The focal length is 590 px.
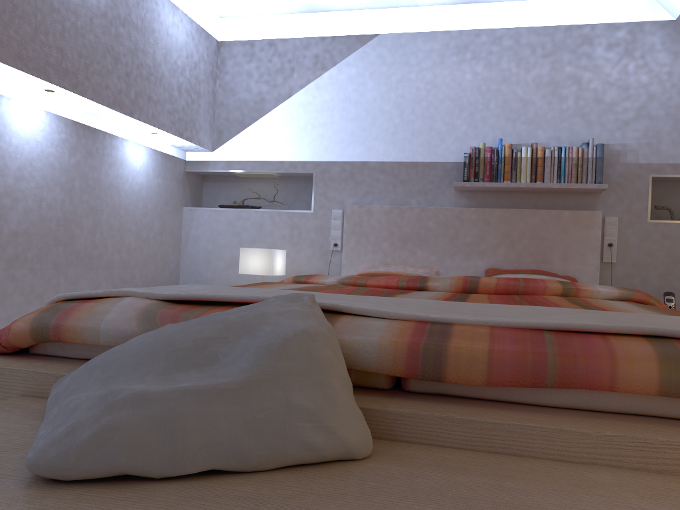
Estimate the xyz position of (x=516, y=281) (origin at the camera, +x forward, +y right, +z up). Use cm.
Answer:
(283, 85, -13)

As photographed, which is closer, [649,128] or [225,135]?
[649,128]

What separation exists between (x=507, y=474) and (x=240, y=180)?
13.3ft

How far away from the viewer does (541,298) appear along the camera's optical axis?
2317mm

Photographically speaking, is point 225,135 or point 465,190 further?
point 225,135

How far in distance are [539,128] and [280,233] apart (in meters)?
1.91

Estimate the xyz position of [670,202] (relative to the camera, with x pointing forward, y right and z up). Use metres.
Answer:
(3.93, 2.20, 0.35)

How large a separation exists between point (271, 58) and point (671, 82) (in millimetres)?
2667

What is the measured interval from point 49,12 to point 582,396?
9.24ft

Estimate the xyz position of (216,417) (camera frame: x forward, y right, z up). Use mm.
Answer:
(825, -173, -227)

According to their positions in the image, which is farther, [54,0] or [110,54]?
[110,54]

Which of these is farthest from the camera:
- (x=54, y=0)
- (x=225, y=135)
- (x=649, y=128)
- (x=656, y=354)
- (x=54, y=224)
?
(x=225, y=135)

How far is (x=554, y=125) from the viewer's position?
3.83 metres

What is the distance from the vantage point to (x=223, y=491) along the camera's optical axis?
759mm

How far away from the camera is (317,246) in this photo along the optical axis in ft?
13.8

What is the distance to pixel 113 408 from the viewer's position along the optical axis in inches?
31.9

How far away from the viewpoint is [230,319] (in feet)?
3.38

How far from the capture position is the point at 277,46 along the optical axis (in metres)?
4.30

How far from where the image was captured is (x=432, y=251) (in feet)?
12.8

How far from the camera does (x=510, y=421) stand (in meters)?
0.97

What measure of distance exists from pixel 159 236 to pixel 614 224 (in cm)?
304

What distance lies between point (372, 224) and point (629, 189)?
5.38ft

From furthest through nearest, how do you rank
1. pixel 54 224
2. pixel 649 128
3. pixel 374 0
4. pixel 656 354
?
1. pixel 374 0
2. pixel 649 128
3. pixel 54 224
4. pixel 656 354
